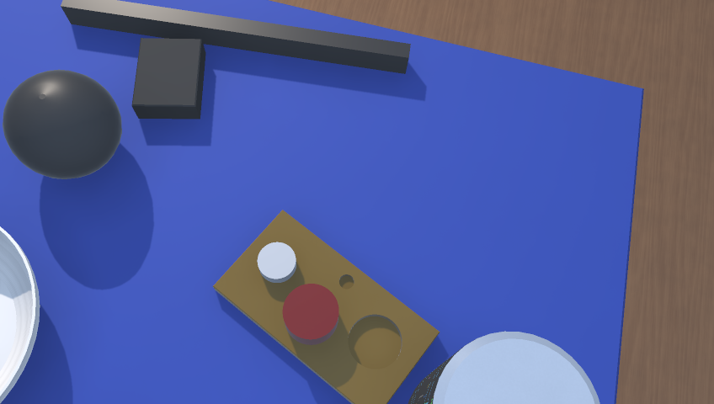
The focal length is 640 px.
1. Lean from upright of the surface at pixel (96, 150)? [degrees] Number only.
13
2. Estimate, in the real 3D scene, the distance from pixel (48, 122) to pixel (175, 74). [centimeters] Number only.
9.5
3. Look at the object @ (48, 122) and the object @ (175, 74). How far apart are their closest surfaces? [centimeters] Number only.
1.1
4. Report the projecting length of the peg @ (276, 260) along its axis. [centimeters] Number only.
0.9
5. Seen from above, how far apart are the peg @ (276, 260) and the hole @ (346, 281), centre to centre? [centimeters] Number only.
4.3
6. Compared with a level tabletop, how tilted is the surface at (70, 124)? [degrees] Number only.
37
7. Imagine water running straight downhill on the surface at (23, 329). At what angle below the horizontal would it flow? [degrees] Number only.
39
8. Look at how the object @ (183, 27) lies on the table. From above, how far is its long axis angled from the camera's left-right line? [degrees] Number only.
8
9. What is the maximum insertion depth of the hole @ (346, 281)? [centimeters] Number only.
0.3
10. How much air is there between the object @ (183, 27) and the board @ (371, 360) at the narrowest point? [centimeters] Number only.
12.0
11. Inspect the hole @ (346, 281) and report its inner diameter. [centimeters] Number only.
0.9
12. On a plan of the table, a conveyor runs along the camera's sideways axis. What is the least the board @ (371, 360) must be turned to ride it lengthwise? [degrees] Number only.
38
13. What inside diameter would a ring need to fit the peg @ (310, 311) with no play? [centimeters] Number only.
3.2
